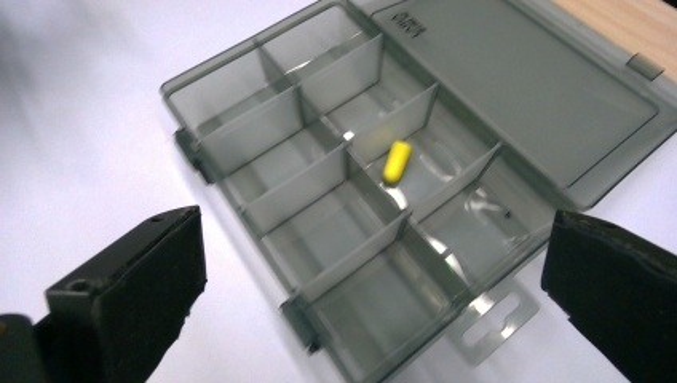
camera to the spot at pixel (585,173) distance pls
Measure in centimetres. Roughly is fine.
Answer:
20 cm.
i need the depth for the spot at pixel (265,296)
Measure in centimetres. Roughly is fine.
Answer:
19 cm.
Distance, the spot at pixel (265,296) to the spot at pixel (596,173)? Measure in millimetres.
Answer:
205 mm.
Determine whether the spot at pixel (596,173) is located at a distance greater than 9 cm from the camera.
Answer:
Yes.
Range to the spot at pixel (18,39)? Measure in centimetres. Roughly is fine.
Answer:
29 cm.
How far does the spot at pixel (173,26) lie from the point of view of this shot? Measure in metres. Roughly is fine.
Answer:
0.28 m.
